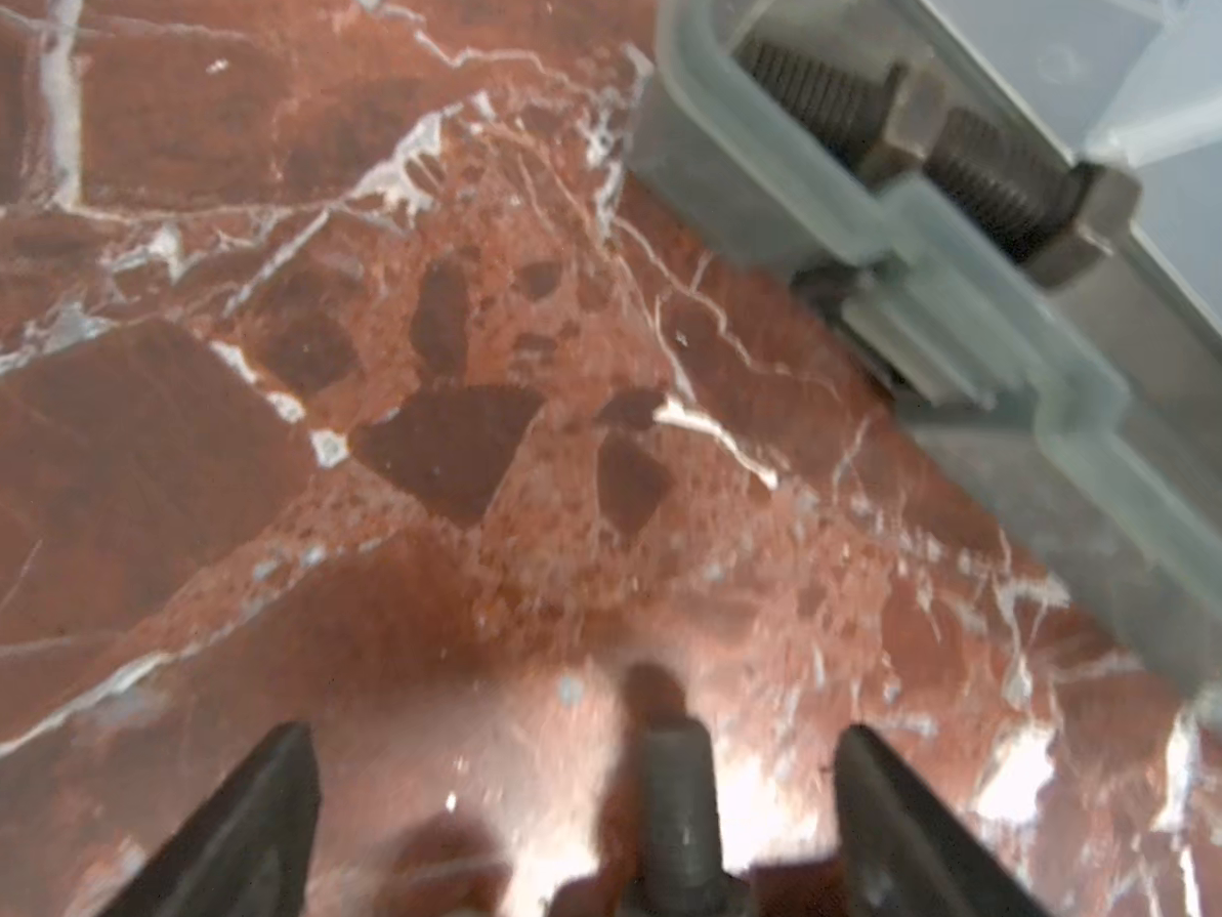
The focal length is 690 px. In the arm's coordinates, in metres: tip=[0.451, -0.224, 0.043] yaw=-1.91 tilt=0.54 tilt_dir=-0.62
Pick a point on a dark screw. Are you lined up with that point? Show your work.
Dark screw: pixel (677, 809)
Spot straight below the gripper: (549, 684)
Gap right in the picture ≈ 0.020 m
Gap up in the picture ≈ -0.017 m
Picture right, in the arm's axes = (cos(yaw), sin(yaw)) = (cos(-1.91), sin(-1.91)) = (-0.333, -0.943)
Picture up, in the arm's axes = (-sin(yaw), cos(yaw)) = (0.943, -0.333)
Move = gap right × picture right + gap up × picture up = 0.020 × (-0.333, -0.943) + (-0.017) × (0.943, -0.333) = (-0.023, -0.013) m
Target = tip + move = (0.451, -0.224) + (-0.023, -0.013) = (0.428, -0.237) m
Distance to move = √((-0.023)² + (-0.013)²) = 0.026 m
Lined up (within 0.02 m)? 0.026 ≥ 0.02, so no
